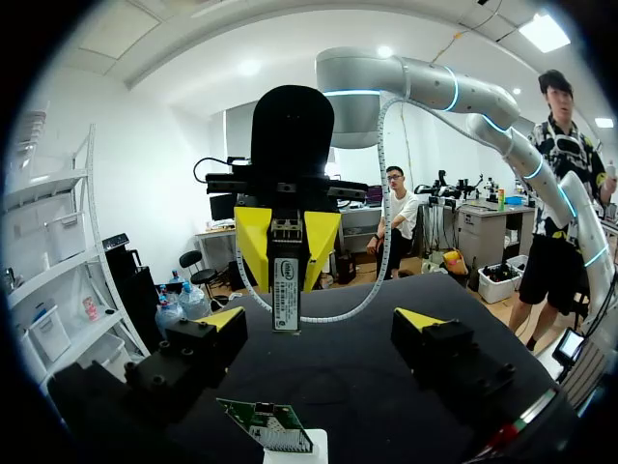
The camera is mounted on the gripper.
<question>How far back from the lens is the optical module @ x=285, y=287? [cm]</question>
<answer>11.9 cm</answer>
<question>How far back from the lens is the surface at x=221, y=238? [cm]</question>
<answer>291.0 cm</answer>
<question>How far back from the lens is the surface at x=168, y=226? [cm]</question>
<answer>183.9 cm</answer>
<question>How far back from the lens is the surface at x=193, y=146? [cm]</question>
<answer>229.4 cm</answer>
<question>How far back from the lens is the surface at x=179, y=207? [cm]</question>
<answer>204.9 cm</answer>
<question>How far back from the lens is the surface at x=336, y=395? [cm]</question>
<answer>24.0 cm</answer>
